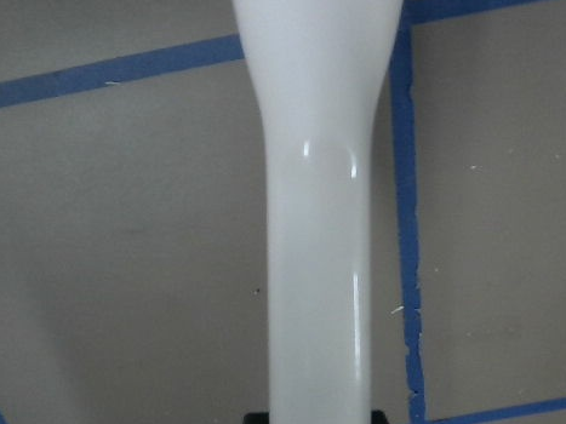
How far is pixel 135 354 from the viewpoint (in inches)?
11.73

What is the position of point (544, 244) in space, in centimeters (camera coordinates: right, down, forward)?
(13.2, 1.6, 28.6)

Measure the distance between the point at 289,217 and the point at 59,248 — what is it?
0.587 feet

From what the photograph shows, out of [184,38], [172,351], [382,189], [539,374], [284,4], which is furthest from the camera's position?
[539,374]

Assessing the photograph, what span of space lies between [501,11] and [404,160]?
0.071 metres

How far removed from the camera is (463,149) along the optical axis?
0.854 ft

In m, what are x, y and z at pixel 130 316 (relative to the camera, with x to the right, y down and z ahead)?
(-0.079, 0.054, 0.287)

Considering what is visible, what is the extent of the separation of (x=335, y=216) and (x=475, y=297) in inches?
7.90

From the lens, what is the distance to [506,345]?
0.314 m

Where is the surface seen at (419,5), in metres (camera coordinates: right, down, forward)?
(0.055, -0.082, 0.231)

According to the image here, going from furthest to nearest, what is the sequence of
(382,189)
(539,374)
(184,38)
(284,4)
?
(539,374) > (382,189) > (184,38) > (284,4)

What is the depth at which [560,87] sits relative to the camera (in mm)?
251

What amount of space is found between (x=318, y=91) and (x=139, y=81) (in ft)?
0.442

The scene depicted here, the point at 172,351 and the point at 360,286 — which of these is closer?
the point at 360,286

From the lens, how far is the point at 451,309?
300 millimetres

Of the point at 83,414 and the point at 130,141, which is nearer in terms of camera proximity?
the point at 130,141

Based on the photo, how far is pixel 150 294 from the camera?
0.926 feet

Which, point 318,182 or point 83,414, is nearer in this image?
point 318,182

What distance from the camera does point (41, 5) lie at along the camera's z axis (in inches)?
8.66

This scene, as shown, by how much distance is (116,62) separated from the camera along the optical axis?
232mm

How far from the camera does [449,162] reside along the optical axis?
10.34 inches

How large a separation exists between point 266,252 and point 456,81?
116mm

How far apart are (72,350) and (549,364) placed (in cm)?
26.8
